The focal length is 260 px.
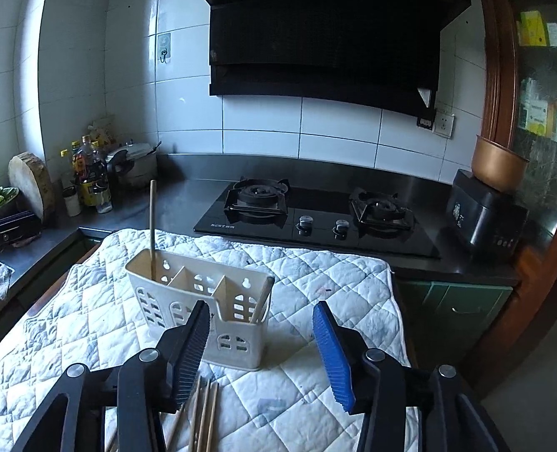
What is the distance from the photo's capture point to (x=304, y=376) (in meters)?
0.325

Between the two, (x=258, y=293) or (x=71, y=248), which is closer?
(x=258, y=293)

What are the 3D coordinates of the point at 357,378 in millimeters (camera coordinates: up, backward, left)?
(-48, -69, -26)

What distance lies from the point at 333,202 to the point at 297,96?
0.432 metres

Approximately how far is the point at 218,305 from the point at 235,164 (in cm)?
89.7

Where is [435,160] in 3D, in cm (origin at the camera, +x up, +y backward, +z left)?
(30.1, -97.1, -70.7)

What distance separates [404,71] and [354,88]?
220mm

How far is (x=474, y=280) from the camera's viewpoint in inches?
23.96

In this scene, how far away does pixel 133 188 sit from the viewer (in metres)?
0.977

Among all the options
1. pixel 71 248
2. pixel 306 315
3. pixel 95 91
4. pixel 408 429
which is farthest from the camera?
pixel 95 91

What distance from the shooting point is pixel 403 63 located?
739mm

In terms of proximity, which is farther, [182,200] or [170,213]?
[182,200]

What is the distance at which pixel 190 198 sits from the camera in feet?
3.064

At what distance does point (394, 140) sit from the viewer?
969 mm

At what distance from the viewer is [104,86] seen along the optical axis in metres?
0.954

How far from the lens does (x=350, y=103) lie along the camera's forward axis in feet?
3.041

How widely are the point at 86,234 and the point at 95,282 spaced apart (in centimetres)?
37.6

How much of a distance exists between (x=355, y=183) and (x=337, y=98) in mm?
366

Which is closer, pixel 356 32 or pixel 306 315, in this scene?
pixel 306 315

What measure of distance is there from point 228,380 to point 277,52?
3.232ft

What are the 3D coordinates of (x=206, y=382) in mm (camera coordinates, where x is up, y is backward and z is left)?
(-218, -302, 98)

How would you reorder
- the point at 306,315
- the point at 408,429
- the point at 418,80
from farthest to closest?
the point at 418,80 > the point at 306,315 > the point at 408,429

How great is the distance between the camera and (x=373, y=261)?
58.5 cm
